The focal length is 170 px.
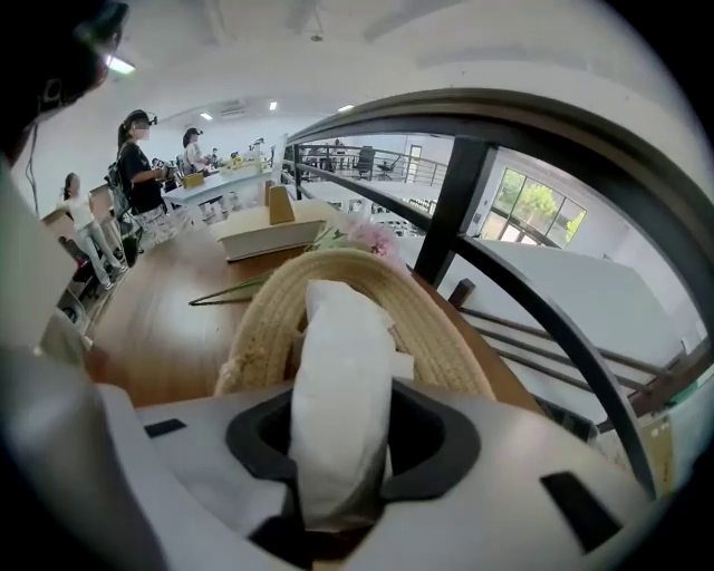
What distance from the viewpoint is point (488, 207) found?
5.914 metres

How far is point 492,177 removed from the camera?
16.997 feet

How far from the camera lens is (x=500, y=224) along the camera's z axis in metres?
5.888

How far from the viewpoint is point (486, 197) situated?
573.2cm

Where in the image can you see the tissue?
(340, 378)

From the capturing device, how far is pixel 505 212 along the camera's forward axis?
552.6cm

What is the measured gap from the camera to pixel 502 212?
18.529 feet
